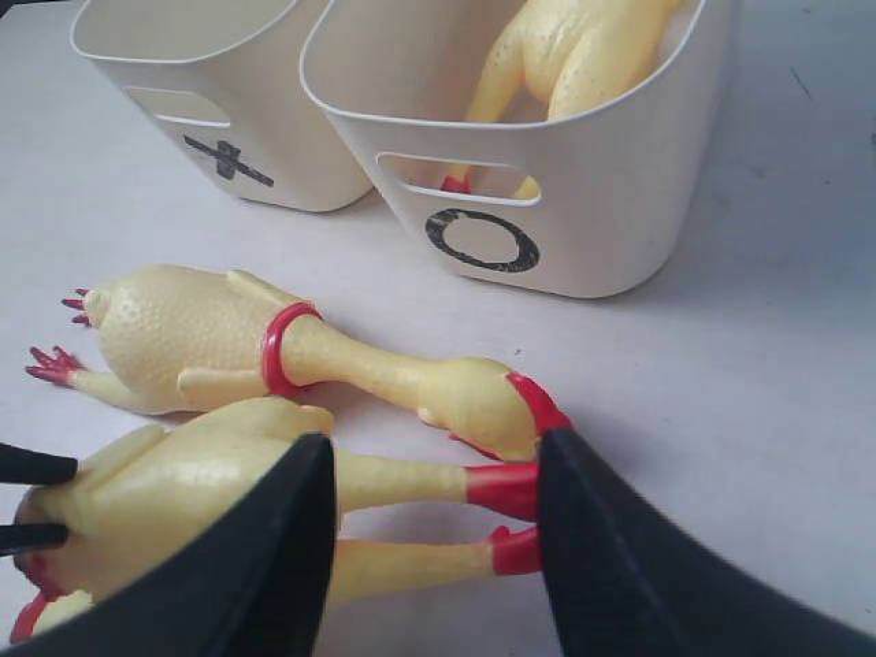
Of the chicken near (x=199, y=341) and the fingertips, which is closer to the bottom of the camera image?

the fingertips

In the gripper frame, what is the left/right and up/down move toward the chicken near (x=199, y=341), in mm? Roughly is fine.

left by 123 millimetres, down by 75 millimetres

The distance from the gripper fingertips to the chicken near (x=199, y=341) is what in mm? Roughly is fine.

about 273 millimetres

